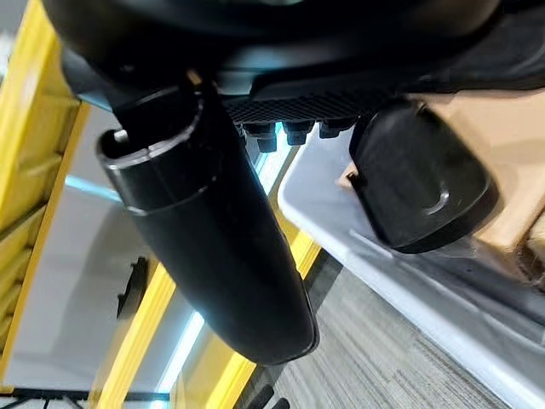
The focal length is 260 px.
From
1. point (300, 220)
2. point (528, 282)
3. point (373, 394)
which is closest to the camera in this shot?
point (528, 282)

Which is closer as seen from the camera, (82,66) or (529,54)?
(82,66)

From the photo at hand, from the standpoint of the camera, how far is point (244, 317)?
0.067 metres

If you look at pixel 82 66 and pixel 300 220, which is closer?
pixel 82 66

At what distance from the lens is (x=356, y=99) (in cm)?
6.8

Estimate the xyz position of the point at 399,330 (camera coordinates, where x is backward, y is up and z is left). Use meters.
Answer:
(-0.702, -0.326, -0.352)

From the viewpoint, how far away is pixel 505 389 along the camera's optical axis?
0.169 m

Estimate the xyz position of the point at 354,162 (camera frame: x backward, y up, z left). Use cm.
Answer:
(-44.6, 8.5, -14.5)

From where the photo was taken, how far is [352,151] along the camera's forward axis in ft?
1.484

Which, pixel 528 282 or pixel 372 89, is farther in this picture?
pixel 528 282

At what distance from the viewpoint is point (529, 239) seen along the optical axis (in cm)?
23.4

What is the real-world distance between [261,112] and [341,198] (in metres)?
0.442

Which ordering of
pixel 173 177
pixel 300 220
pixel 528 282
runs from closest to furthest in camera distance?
pixel 173 177 < pixel 528 282 < pixel 300 220

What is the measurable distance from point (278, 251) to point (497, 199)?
0.939ft

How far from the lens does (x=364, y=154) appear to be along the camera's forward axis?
429mm

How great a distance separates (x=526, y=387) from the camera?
161mm

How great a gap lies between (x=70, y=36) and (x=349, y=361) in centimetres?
94.4

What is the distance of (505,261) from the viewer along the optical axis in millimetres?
267

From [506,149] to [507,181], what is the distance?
39 mm

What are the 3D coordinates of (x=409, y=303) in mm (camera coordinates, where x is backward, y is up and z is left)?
(-245, -88, -131)

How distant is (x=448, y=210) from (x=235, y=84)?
302 millimetres

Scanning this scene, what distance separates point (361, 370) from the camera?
2.477 feet

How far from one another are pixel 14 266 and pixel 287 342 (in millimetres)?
863
